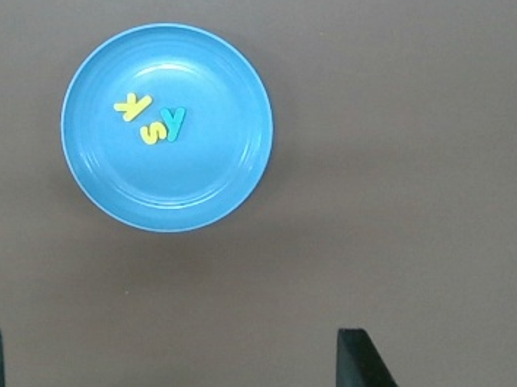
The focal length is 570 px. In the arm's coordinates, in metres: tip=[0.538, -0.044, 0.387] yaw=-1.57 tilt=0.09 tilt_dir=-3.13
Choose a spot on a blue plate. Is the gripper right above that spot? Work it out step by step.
Blue plate: at (165, 120)
Where the gripper would land: (196, 120)
Error right in the picture ≈ -0.029 m
Error up in the picture ≈ 0.000 m
Picture right, in the arm's axes = (cos(yaw), sin(yaw)) = (cos(-1.57), sin(-1.57)) = (0.001, -1.000)
Picture up, in the arm's axes = (-sin(yaw), cos(yaw)) = (1.000, 0.001)
Move = error right × picture right + error up × picture up = -0.029 × (0.001, -1.000) + 0.000 × (1.000, 0.001) = (0.000, 0.029) m
Goal = tip + move = (0.538, -0.044) + (0.000, 0.029) = (0.538, -0.015) m
Length of the move = √(0.000² + 0.029²) = 0.029 m
Lined up (within 0.02 m)? 0.029 ≥ 0.02, so no
